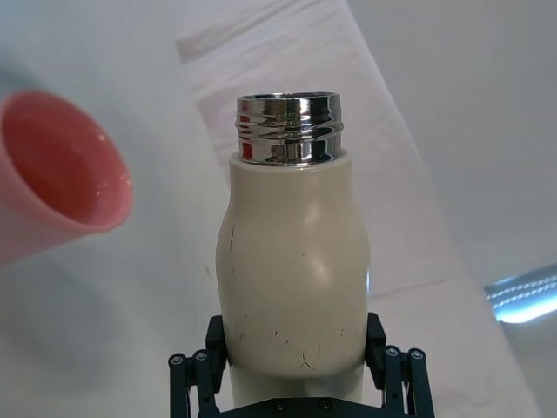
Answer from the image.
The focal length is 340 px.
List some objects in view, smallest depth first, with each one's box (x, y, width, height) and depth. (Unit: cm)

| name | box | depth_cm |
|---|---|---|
| pink cup | [0, 91, 132, 174] | 18.1 |
| white cloth | [0, 0, 538, 418] | 22.1 |

